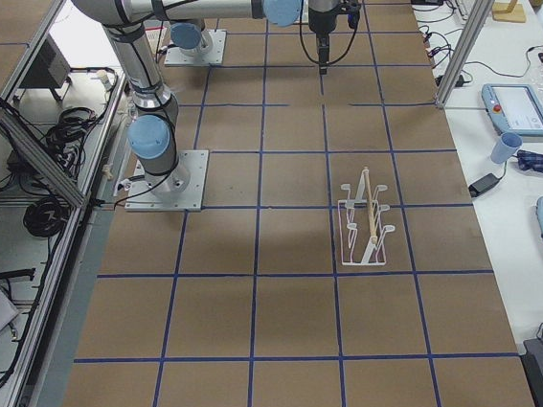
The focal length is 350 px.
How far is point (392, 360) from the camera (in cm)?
94.1
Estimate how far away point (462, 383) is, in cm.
91.3
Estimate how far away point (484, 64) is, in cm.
166.1
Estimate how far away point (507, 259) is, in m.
1.166
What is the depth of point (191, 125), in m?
1.366
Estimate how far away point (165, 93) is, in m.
1.075
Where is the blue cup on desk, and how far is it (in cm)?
(509, 143), 131.4 cm
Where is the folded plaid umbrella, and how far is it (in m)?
(530, 161), 1.326 m
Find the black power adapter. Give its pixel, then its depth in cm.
(476, 189), 128.4 cm
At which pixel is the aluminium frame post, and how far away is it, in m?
(476, 20), 1.103 m
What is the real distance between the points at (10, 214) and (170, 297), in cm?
153.6
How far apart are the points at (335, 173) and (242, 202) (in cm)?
34.3
